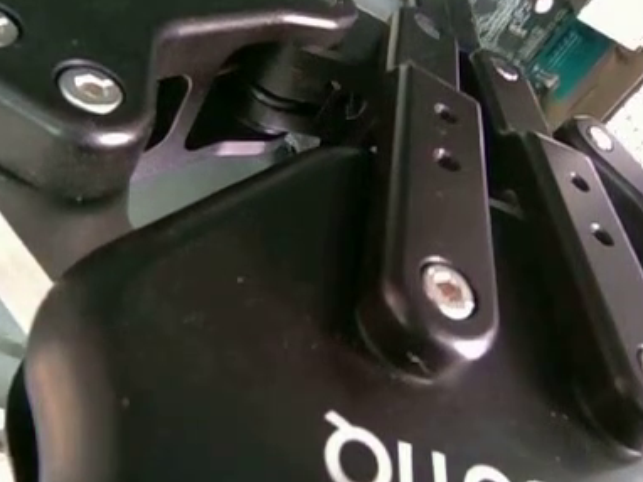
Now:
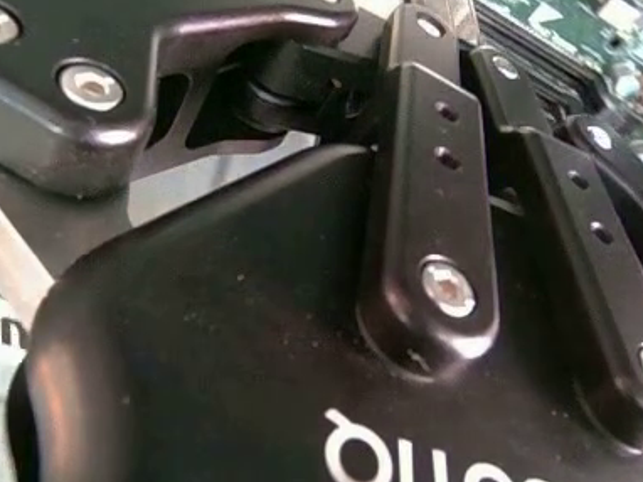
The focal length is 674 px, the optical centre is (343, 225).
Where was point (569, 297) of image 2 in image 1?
on the gripper
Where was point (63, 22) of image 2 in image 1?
on the gripper
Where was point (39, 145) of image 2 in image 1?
moved
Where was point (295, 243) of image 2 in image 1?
on the gripper
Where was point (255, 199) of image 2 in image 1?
on the gripper
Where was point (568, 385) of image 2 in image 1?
on the gripper
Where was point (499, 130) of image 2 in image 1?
on the gripper
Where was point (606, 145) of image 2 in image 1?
on the gripper
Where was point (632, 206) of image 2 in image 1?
on the gripper
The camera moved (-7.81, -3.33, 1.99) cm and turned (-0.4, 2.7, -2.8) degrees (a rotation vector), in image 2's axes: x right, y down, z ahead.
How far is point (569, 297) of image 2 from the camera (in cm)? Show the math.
In image 1: it moves with the camera, so can't triangulate
Depth by eye ≈ 7.6 cm
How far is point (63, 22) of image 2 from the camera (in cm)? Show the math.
In image 1: it moves with the camera, so can't triangulate
Depth by eye ≈ 7.5 cm
